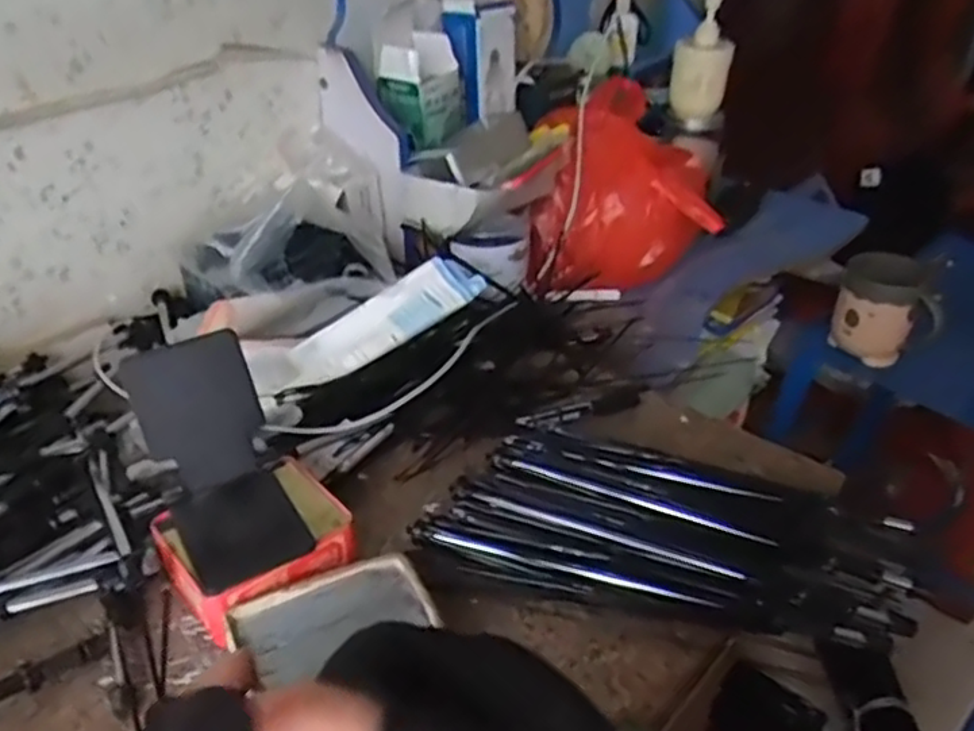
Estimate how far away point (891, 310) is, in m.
0.829
